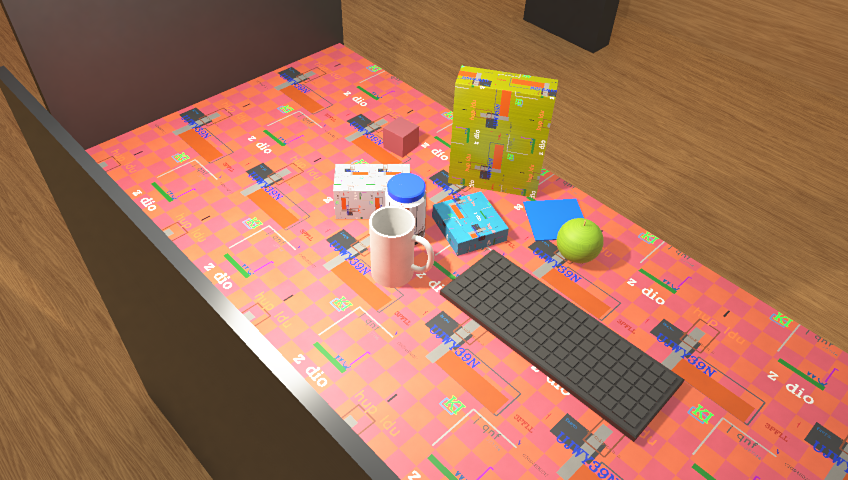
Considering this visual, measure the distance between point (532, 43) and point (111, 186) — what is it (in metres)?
2.653

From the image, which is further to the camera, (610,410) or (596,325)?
(596,325)

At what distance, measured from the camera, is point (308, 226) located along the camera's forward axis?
46.25 inches

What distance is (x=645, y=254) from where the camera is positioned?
1.152 metres

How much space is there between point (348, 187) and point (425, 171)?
197 millimetres

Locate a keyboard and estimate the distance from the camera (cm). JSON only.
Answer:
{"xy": [564, 343], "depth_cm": 99.5}

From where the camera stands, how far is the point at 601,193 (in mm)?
2493

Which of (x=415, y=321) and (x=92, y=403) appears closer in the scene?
(x=415, y=321)

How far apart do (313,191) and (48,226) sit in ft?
4.910

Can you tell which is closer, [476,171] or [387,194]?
[387,194]

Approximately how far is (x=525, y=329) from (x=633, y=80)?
2.344m

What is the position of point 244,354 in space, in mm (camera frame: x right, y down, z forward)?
(-209, 133, 787)

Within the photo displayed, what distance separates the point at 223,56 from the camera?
140.9 cm

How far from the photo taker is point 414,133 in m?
1.307

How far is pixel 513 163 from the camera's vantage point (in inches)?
47.25

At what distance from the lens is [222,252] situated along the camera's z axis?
3.692ft

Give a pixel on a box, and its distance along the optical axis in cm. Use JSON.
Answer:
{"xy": [500, 130], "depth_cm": 115.8}

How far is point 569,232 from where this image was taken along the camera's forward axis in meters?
1.094

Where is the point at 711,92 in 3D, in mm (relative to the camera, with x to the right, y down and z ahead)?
(1274, -653, 2995)
